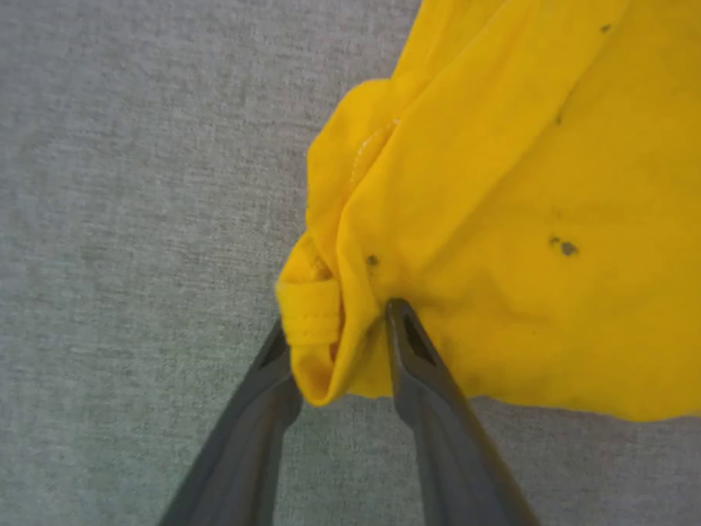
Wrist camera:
Prompt: The spot at (97, 178) — depth? No need to be exact. Write numbers in words.
Response: ten centimetres

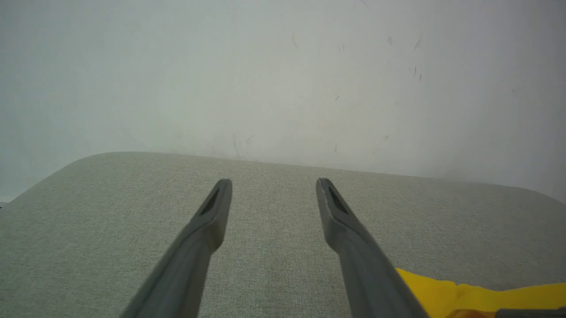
Prompt: The spot at (53, 272) — depth? No need to be exact. Write numbers in words.
Response: twenty centimetres

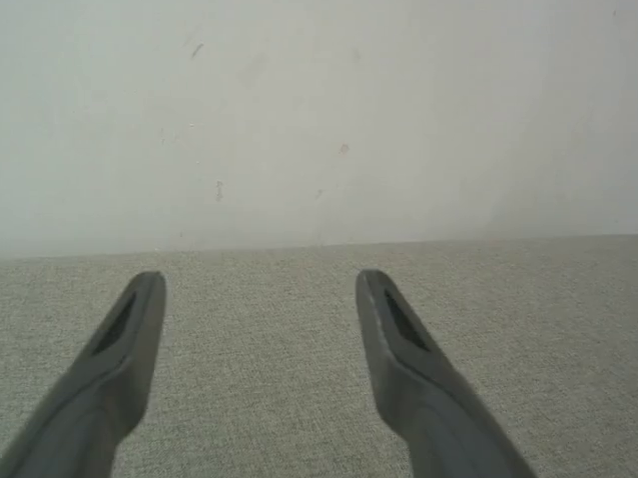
Prompt: The spot at (146, 312) — depth? No need to be exact. Write numbers in words.
Response: nine centimetres

